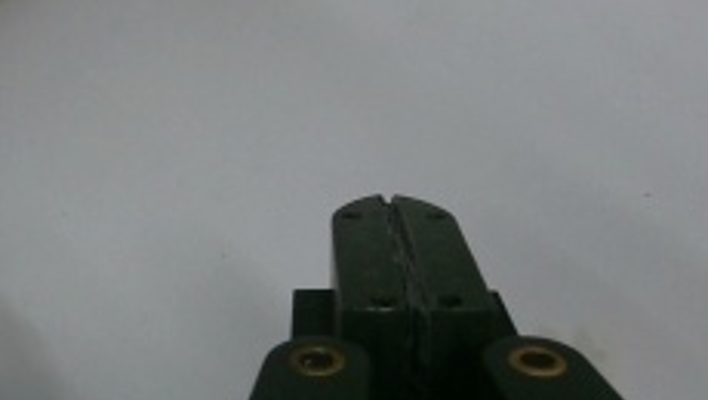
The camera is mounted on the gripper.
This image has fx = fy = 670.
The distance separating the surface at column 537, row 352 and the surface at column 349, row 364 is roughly 2.1 centimetres.
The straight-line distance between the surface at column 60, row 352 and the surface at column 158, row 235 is 3.3 centimetres.
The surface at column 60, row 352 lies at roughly 14.1 centimetres from the camera.
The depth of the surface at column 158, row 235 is 15.5 centimetres.
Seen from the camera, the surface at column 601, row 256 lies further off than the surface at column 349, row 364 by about 9.7 centimetres.
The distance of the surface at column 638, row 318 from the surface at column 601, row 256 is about 1.7 centimetres.
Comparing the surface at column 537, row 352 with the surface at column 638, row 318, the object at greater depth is the surface at column 638, row 318.
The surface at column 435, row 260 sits 9.1 centimetres from the camera.
